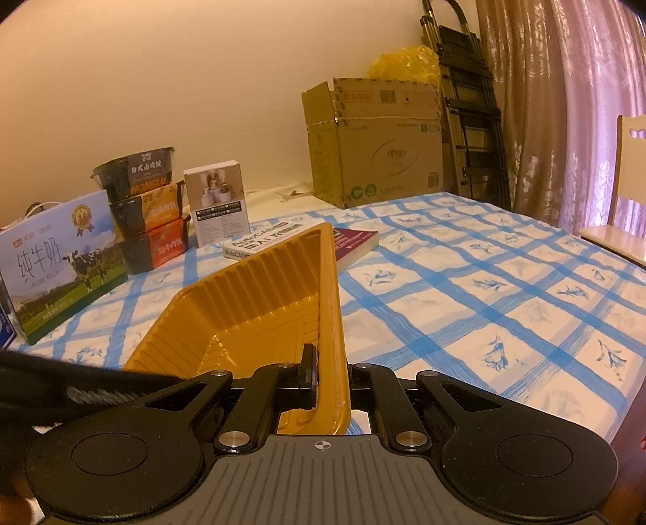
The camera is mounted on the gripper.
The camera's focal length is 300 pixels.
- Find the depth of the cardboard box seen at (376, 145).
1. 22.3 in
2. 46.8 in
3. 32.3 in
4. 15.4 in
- 3
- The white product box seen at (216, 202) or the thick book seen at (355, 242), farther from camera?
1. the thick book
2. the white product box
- 2
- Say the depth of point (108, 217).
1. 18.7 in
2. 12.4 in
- 1
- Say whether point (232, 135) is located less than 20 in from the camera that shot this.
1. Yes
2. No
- 2
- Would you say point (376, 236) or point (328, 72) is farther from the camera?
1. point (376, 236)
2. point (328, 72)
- 2
